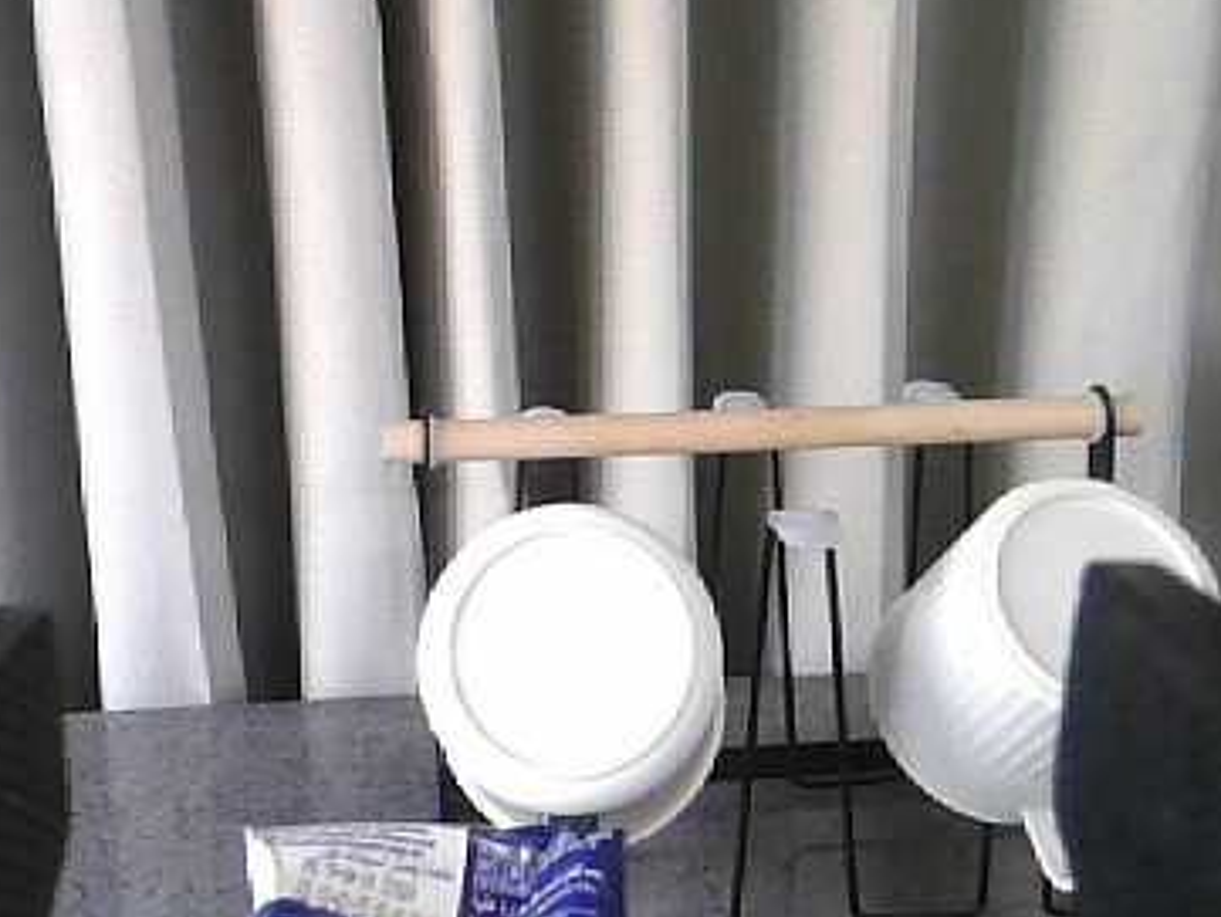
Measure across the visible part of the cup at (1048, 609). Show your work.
Physical size ~ 11.5 cm
Opposite edges: (951, 807), (1109, 486)
Size in pixels = sqrt((1109 - 951)**2 + (807 - 486)**2) = 358 px
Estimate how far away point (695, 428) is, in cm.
53.3
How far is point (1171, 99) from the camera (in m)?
0.629
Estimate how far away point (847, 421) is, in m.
0.537
